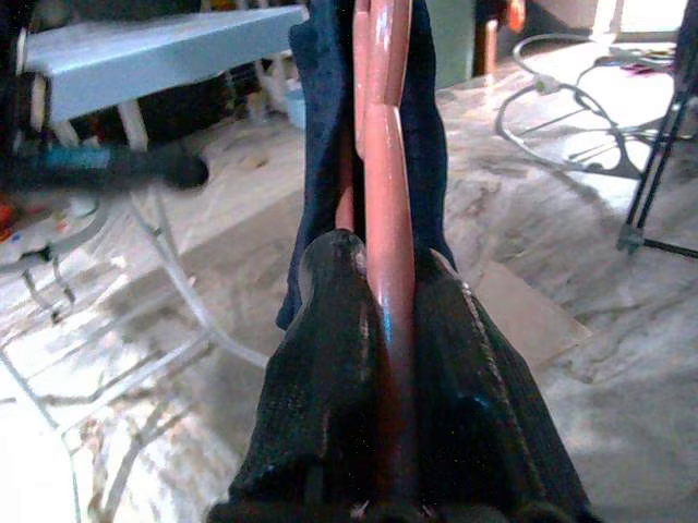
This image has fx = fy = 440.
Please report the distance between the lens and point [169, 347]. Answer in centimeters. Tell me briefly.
The camera sees point [169, 347] at a depth of 111.2 centimeters.
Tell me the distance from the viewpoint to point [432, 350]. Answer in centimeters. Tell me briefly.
Point [432, 350] sits 6.4 centimeters from the camera.
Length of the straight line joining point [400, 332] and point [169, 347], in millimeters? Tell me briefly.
A straight line from point [400, 332] to point [169, 347] would be 1163 millimeters long.
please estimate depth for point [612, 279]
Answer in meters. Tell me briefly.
From the lens, point [612, 279] is about 1.060 meters away.
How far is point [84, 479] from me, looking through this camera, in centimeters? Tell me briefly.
Point [84, 479] has a depth from the camera of 85.3 centimeters.
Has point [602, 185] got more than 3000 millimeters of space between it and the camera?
no
